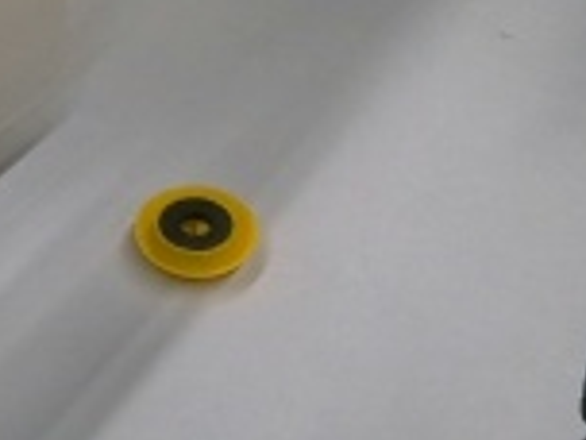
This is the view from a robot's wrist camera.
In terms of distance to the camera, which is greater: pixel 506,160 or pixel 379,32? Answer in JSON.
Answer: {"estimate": "pixel 379,32"}
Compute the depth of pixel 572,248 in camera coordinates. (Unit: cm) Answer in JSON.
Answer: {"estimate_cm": 22.5}
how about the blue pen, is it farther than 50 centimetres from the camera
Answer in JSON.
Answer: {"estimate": null}
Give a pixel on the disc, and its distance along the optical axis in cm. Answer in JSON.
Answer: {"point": [194, 233], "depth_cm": 20.2}
